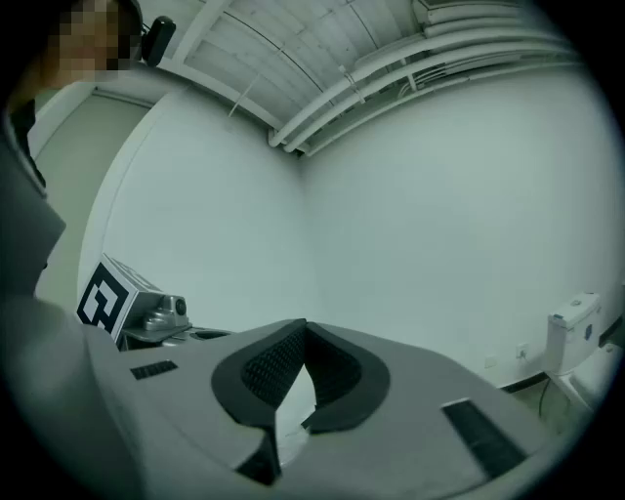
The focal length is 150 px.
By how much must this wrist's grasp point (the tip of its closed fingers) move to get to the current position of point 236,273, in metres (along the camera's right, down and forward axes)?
(-0.402, 0.088, 0.666)

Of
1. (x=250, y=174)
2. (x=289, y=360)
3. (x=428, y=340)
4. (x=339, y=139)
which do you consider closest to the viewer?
(x=289, y=360)

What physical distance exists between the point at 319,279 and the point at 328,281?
93 millimetres

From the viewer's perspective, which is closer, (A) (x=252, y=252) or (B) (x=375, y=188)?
(A) (x=252, y=252)

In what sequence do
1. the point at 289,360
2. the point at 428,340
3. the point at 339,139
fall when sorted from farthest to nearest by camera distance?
the point at 339,139
the point at 428,340
the point at 289,360

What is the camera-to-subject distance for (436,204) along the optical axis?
0.79 m

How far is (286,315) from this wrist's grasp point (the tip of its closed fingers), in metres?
0.94

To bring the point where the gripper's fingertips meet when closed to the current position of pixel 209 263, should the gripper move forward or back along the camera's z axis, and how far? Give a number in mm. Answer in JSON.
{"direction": "forward", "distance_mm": 565}

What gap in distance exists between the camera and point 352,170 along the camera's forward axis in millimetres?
1201

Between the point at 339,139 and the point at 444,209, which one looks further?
the point at 339,139

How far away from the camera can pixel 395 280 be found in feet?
3.03

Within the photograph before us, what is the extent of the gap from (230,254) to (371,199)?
106.6cm

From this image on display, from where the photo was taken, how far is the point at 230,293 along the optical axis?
28.13 inches

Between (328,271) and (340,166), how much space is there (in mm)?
990

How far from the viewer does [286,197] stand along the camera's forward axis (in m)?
1.29

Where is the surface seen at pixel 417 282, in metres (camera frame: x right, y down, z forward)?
(0.706, 0.222, 0.830)

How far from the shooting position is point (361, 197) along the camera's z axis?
1130 millimetres

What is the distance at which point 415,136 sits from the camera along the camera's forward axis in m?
0.85

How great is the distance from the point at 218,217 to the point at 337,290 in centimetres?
102.2

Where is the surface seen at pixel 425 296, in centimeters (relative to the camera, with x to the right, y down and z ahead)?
(74.5, 30.7, 78.5)

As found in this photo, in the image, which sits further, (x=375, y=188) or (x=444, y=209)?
(x=375, y=188)

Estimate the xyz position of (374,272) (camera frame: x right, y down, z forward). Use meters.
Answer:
(0.473, 0.177, 1.020)

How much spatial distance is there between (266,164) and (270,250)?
804 mm

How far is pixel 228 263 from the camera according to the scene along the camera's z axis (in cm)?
75.1

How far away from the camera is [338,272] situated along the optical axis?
3.957 ft

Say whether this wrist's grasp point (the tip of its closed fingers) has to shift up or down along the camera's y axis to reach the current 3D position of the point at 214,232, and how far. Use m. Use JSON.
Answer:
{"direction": "up", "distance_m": 0.141}

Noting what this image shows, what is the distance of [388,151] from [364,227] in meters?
0.67
